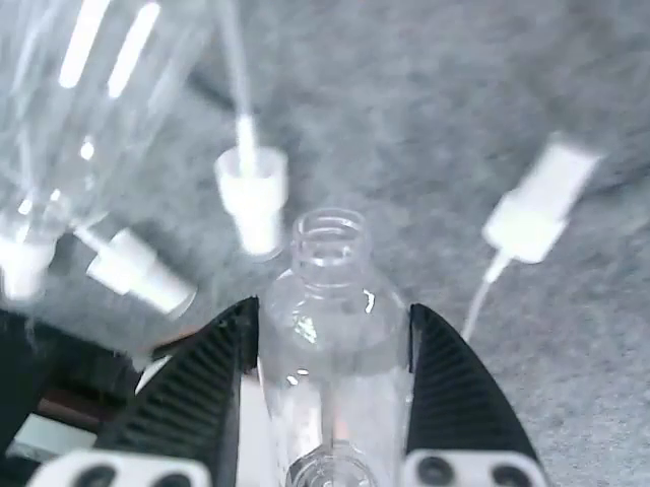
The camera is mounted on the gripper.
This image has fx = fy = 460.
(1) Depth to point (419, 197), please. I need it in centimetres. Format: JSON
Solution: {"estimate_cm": 17.8}
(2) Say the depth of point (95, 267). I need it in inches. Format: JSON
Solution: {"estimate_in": 7.6}
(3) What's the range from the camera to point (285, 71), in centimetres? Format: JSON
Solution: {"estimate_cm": 15.6}
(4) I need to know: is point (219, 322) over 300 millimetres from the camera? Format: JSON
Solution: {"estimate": false}
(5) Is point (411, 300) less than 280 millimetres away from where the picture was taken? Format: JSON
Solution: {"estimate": true}
